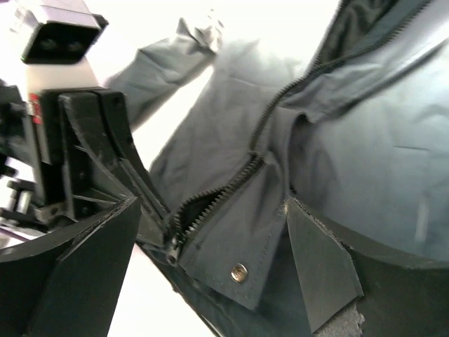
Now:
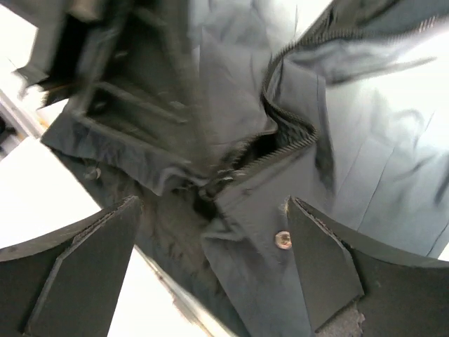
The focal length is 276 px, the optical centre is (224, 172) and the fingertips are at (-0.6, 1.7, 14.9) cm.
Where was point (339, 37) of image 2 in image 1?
[323, 71]
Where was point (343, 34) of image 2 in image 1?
[326, 67]
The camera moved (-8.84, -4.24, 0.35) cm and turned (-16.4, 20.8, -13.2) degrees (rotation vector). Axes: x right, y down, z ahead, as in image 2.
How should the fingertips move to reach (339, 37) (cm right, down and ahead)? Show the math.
Same point in image 1: (323, 71)
Lens distortion: small
With the camera's turn undone = (323, 71) rotated by (16.4, -20.8, 13.2) degrees = (256, -2)
Disparity in x = 256 − 339 = -83 px
Pixels from centre = 256 − 224 = 32 px
Depth = (focal length × move right − pixels from centre × move ahead) ÷ disparity = (276 × (-8.84) − 32 × 0.35) ÷ (-83) = (-2439.84 − 11.2) ÷ (-83) = -2451.04 ÷ (-83) = 29.5 cm
Right of the camera ≈ 12.5 cm
Down from the camera ≈ -14.7 cm
From the fingertips = (right, down, depth) − fingertips = (12.5, -14.7, 29.5) − (-0.6, 1.7, 14.9) = (13.1, -16.4, 14.6) cm
Between the fingers? no
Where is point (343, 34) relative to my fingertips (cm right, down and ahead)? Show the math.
Same point in image 1: (326, 67)
Lens distortion: small
With the camera's turn undone = (326, 67) rotated by (16.4, -20.8, 13.2) degrees = (260, -5)
Disparity in x = 260 − 343 = -83 px
Pixels from centre = 260 − 224 = 36 px
Depth = (focal length × move right − pixels from centre × move ahead) ÷ disparity = (276 × (-8.84) − 36 × 0.35) ÷ (-83) = (-2439.84 − 12.6) ÷ (-83) = -2452.44 ÷ (-83) = 29.5 cm
Right of the camera ≈ 12.9 cm
Down from the camera ≈ -15.0 cm
From the fingertips = (right, down, depth) − fingertips = (12.9, -15.0, 29.5) − (-0.6, 1.7, 14.9) = (13.5, -16.7, 14.6) cm
Between the fingers? no
